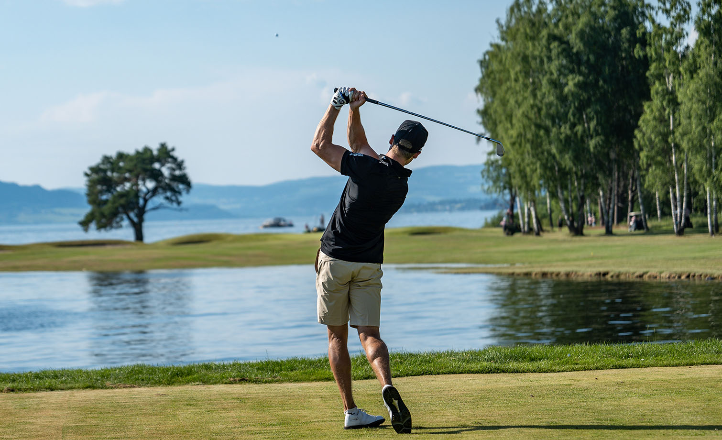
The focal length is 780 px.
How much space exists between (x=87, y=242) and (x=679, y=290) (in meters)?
49.3

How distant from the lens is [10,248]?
182 ft

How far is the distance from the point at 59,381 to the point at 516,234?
48.7 metres

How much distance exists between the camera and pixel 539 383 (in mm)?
7180

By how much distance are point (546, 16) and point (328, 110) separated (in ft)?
151

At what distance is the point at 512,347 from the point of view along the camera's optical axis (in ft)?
36.4

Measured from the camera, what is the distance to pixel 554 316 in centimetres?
1825

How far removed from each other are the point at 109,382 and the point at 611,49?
43.2 metres

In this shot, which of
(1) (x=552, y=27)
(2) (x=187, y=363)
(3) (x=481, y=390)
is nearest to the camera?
(3) (x=481, y=390)

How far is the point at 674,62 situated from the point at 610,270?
17999mm

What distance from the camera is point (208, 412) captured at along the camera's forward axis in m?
6.29

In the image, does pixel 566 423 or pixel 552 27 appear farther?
pixel 552 27

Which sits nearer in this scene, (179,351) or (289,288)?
(179,351)

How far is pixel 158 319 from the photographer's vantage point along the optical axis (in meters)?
21.4

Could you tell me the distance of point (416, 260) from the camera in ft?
129

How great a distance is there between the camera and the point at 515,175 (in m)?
49.4

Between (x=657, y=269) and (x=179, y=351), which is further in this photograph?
(x=657, y=269)

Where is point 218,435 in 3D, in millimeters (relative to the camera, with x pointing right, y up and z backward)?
(-973, -1474, -5344)

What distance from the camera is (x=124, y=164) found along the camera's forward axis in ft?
261

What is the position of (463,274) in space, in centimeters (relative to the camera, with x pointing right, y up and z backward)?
(410, -219, -3120)

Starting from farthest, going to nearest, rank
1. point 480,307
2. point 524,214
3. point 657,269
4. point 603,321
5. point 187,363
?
point 524,214 → point 657,269 → point 480,307 → point 603,321 → point 187,363

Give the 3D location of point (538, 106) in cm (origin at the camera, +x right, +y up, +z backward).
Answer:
(1077, 688, -4734)

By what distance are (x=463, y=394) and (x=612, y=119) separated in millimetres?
44078
